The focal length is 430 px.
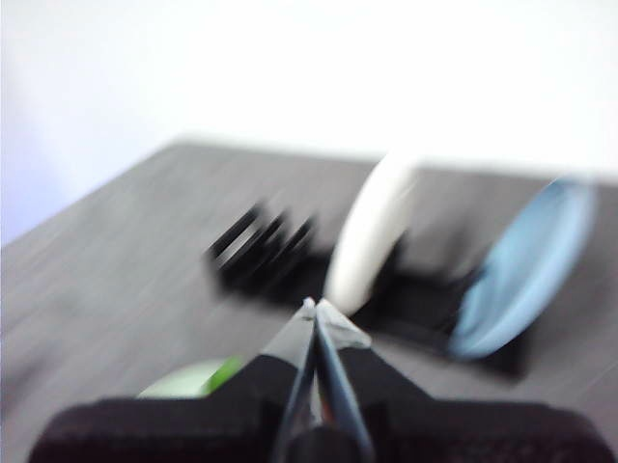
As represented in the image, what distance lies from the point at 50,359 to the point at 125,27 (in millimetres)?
732

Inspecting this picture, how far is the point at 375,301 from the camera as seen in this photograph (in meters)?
0.529

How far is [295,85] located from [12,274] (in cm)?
60.9

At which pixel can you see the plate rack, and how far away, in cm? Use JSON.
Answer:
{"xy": [281, 265], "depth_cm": 60.0}

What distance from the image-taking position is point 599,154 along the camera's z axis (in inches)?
27.30

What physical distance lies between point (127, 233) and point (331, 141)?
17.06 inches

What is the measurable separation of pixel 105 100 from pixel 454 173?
873 millimetres

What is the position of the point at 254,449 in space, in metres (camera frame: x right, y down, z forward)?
(-0.008, 0.027, 0.054)

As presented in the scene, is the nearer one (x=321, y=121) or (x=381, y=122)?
(x=381, y=122)

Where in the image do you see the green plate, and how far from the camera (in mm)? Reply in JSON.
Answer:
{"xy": [188, 381], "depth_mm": 503}

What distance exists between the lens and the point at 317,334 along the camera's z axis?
0.114 metres

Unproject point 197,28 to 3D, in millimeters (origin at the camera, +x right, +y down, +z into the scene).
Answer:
(-241, -410, 887)

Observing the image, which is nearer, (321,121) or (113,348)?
(113,348)

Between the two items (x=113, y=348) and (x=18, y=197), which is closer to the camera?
(x=113, y=348)

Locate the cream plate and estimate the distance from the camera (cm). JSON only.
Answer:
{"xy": [372, 232], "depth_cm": 40.7}

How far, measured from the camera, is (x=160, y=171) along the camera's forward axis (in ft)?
3.252

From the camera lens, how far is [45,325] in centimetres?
61.9

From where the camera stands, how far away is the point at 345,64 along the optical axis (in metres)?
0.793

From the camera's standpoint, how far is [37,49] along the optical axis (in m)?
1.092

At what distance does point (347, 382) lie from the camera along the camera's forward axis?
0.086 metres
